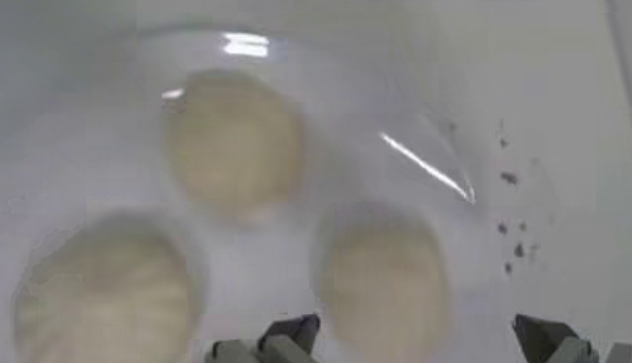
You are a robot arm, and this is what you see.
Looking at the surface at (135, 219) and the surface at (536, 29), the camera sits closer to the surface at (135, 219).
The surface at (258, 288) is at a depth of 0.301 meters.
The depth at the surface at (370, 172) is 0.328 meters.
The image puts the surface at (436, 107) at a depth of 0.351 meters.
